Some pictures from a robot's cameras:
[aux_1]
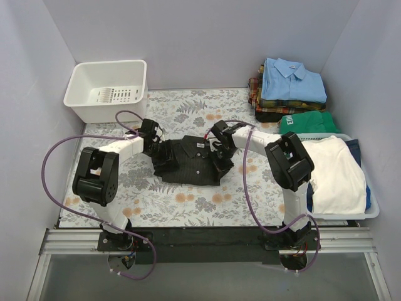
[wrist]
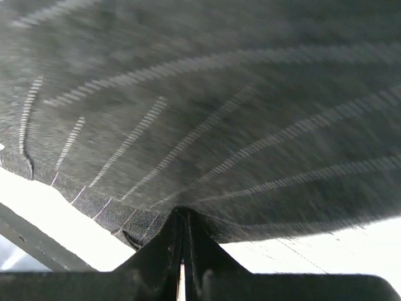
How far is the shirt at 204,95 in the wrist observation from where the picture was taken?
About 0.096 m.
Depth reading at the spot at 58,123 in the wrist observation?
About 0.132 m.
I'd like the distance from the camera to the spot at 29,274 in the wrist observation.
About 0.033 m.
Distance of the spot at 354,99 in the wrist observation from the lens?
About 0.082 m.
